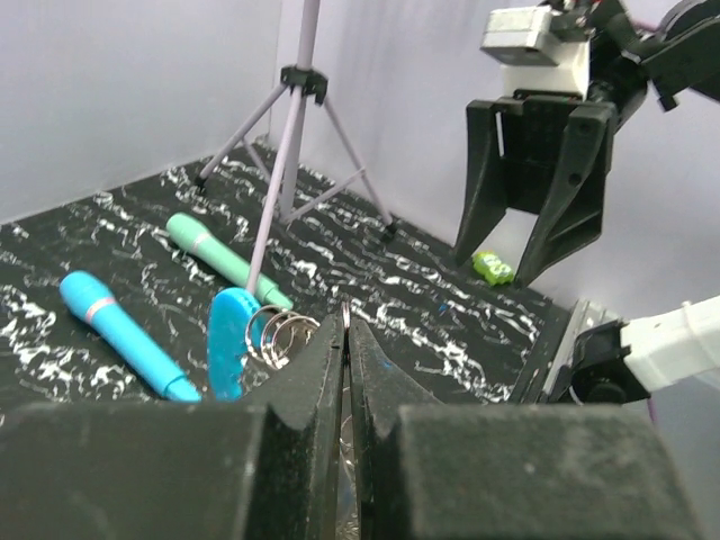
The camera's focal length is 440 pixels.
> Which lies at the greater depth: the spot at pixel (x=354, y=52) or the spot at pixel (x=714, y=124)?
spot at pixel (x=354, y=52)
> What is the true 3D distance from the spot at pixel (x=107, y=322) to the spot at pixel (x=714, y=124) in metres? Digits only.
0.795
> How much farther than the spot at pixel (x=126, y=352) is the spot at pixel (x=88, y=150) from the camera in metres? Digits only.
0.202
> From the camera's point of view, is the spot at pixel (x=107, y=322) or the spot at pixel (x=533, y=155) farther away?
spot at pixel (x=107, y=322)
> Give the depth of the spot at pixel (x=198, y=125) relative to the camera. Give it in metres. Digits only.
0.846
> Please estimate how far the spot at pixel (x=533, y=155) lies from the spot at pixel (x=126, y=352). Give it in metres. Digits only.
0.449
> how far is it the spot at pixel (x=354, y=52) to the spot at pixel (x=88, y=150)
Give it in metres. Digits only.
0.479
